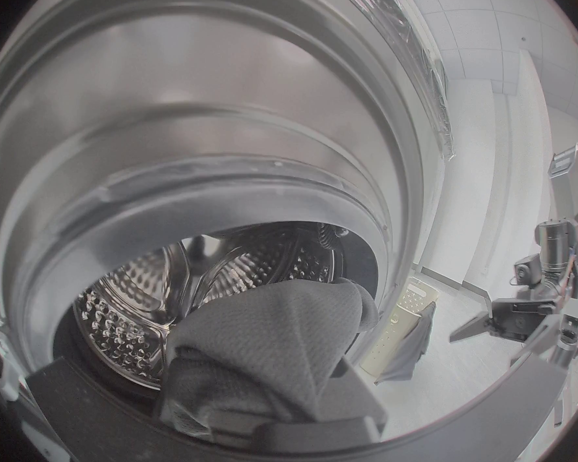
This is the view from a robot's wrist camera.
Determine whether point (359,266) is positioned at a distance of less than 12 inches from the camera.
yes

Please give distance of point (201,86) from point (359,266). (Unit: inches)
7.4

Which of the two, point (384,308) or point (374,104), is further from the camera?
point (384,308)

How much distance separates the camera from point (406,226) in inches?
6.9

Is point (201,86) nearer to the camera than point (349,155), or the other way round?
point (201,86)

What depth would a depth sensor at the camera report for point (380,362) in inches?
19.1

